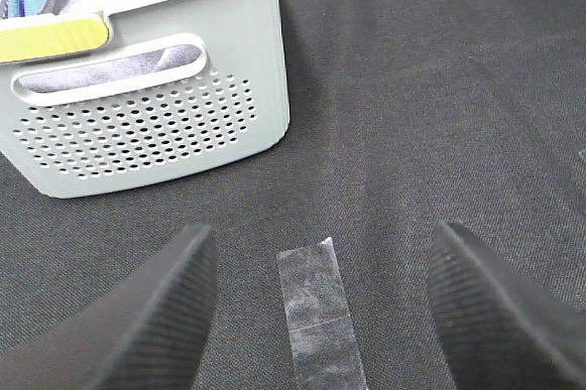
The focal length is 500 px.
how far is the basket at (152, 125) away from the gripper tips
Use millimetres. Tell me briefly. approx 281 millimeters
